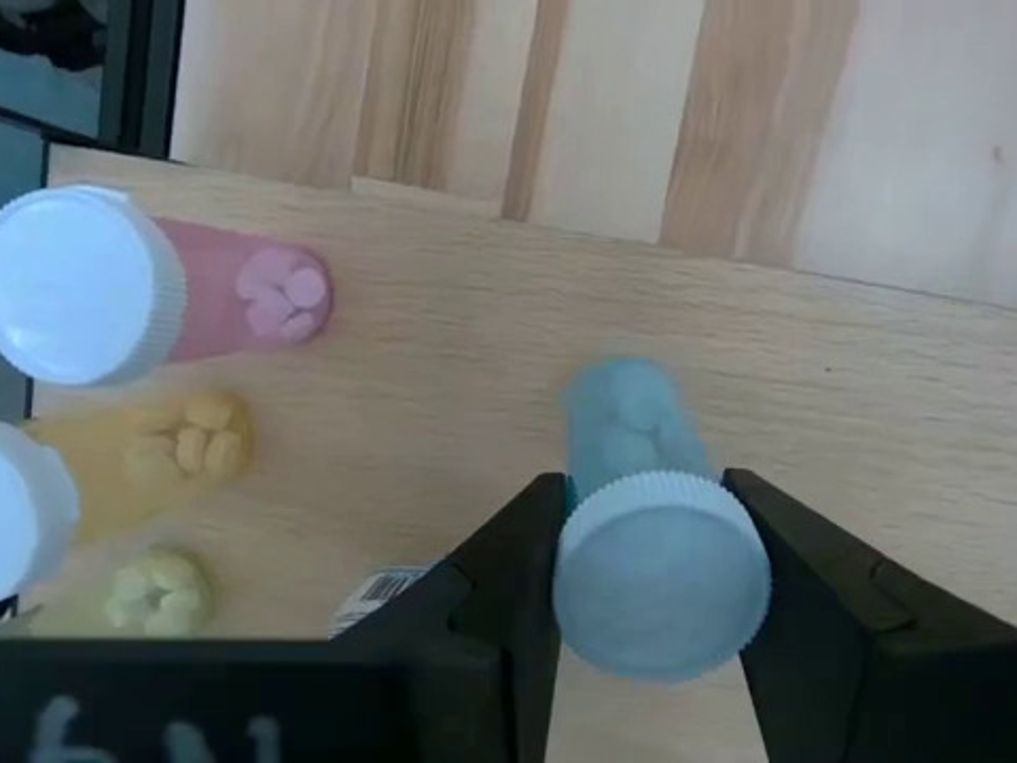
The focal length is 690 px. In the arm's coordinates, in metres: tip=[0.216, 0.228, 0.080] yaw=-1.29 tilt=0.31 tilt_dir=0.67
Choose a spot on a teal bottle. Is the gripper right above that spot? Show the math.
Teal bottle: pixel (645, 528)
Where the gripper would land: (641, 505)
Offset right in the picture ~ 0.001 m
Offset up in the picture ~ 0.005 m (measured parallel to the ground, though from here the point appears below the landing spot)
Picture right, in the arm's axes = (cos(yaw), sin(yaw)) = (cos(-1.29), sin(-1.29)) = (0.277, -0.961)
Picture up, in the arm's axes = (-sin(yaw), cos(yaw)) = (0.961, 0.277)
Move = offset right * picture right + offset up * picture up = 0.001 * (0.277, -0.961) + 0.005 * (0.961, 0.277) = (0.005, 0.000) m
Target = tip + move = (0.216, 0.228) + (0.005, 0.000) = (0.221, 0.228) m
Length of the move = sqrt(0.005**2 + 0.000**2) = 0.005 m
Lined up (within 0.02 m)? 0.005 < 0.02, so yes
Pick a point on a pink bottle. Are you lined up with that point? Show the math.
Pink bottle: pixel (140, 291)
Where the gripper would land: (641, 505)
Offset right in the picture ~ -0.065 m
Offset up in the picture ~ 0.032 m
Picture right, in the arm's axes = (cos(yaw), sin(yaw)) = (cos(-1.29), sin(-1.29)) = (0.277, -0.961)
Picture up, in the arm's axes = (-sin(yaw), cos(yaw)) = (0.961, 0.277)
Move = offset right * picture right + offset up * picture up = -0.065 * (0.277, -0.961) + 0.032 * (0.961, 0.277) = (0.013, 0.071) m
Target = tip + move = (0.216, 0.228) + (0.013, 0.071) = (0.229, 0.299) m
Length of the move = sqrt(0.013**2 + 0.071**2) = 0.072 m
Lined up (within 0.02 m)? 0.072 >= 0.02, so no
